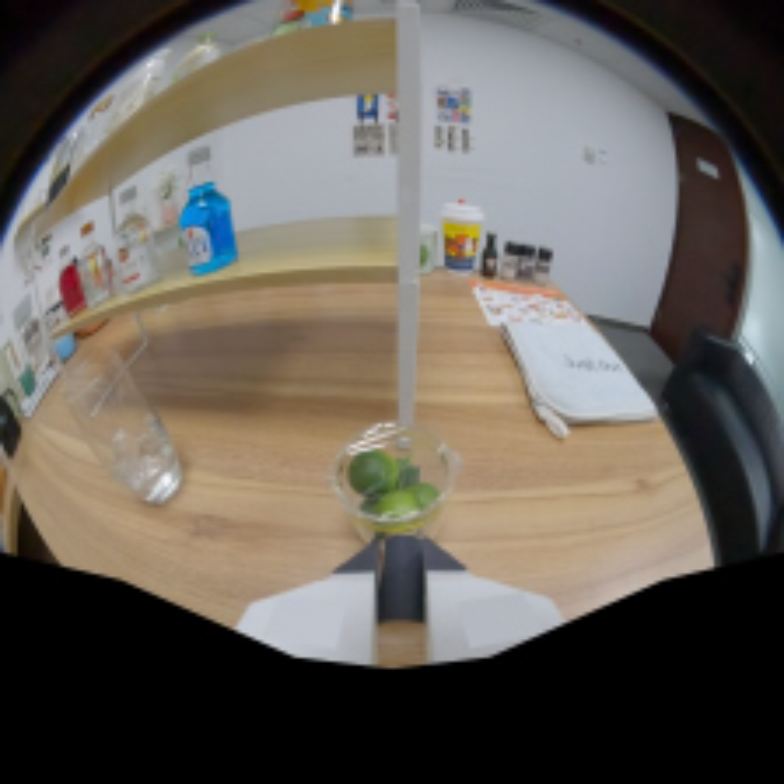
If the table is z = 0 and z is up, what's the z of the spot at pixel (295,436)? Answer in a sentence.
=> Measured up from the table, the spot at pixel (295,436) is at 0.0 cm.
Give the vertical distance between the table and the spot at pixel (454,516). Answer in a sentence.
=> Relative to the table, the height of the spot at pixel (454,516) is 0.0 cm.
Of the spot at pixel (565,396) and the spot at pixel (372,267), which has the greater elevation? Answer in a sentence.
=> The one that's higher is the spot at pixel (372,267).
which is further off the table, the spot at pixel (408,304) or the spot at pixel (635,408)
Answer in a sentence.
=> The one that's higher is the spot at pixel (408,304).
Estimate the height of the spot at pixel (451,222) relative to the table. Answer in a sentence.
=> Relative to the table, the height of the spot at pixel (451,222) is 11.4 cm.
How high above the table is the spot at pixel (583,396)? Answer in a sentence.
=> The spot at pixel (583,396) is 2.0 cm above the table.
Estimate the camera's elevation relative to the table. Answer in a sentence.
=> The camera is 21.3 cm above the table.
